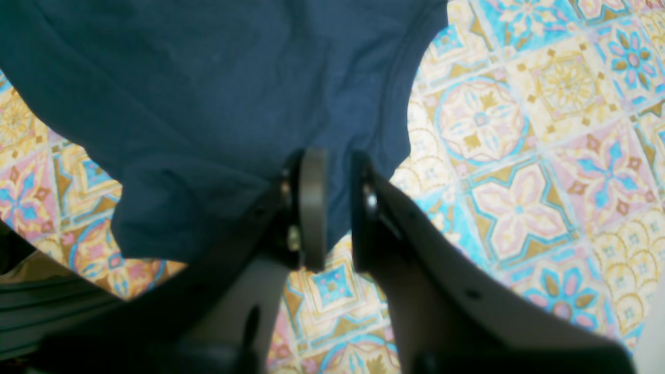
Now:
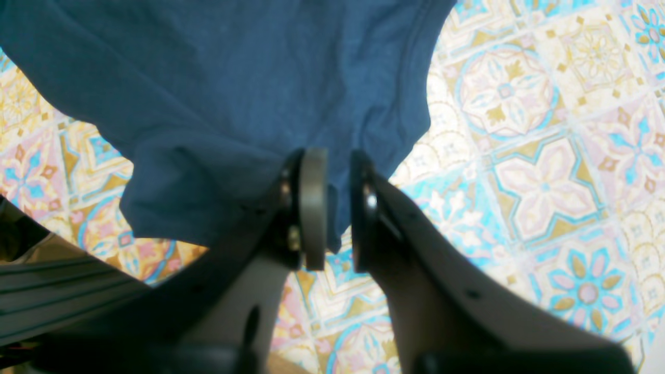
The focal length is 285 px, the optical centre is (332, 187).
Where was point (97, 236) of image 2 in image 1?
[88, 258]
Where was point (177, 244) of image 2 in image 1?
[167, 265]
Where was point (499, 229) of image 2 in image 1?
[477, 250]
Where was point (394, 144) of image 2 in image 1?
[377, 169]
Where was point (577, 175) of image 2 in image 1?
[548, 198]
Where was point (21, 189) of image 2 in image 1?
[15, 210]
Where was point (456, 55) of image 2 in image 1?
[435, 86]
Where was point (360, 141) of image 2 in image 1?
[345, 165]
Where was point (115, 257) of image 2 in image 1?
[104, 279]
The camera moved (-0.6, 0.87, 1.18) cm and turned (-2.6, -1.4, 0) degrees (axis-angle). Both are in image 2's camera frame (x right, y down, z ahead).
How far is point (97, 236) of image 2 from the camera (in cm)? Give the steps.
Match in image 1: (88, 258)
Lens distortion: small
Without the rotation = (88, 258) rotated by (2.6, 1.4, 0) degrees = (102, 243)
Parallax in y = 243 - 236 = 7 px, too small to triangulate
Depth by eye ≈ 25.1 cm
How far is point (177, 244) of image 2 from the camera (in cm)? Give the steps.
Match in image 1: (167, 265)
Lens distortion: small
Without the rotation = (167, 265) rotated by (2.6, 1.4, 0) degrees = (178, 250)
Parallax in y = 250 - 244 = 6 px, too small to triangulate
Depth by eye ≈ 23.2 cm
